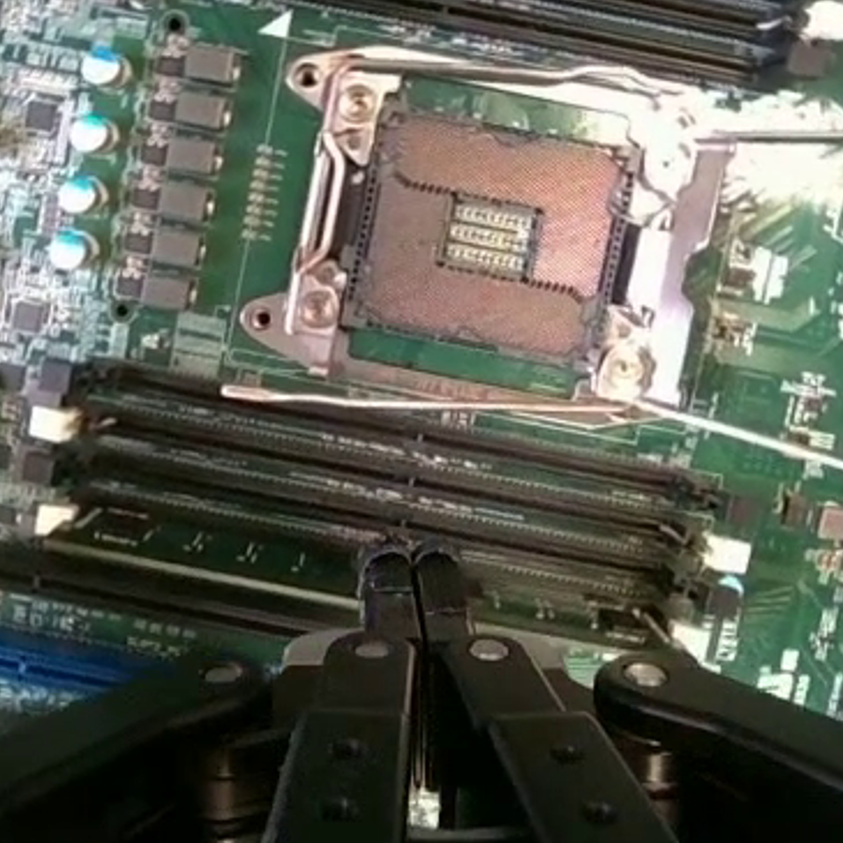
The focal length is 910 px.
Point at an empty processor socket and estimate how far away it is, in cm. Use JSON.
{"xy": [483, 236], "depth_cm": 20.6}
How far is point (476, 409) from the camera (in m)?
0.21
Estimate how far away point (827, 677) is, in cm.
21.0
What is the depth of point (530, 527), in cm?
20.6
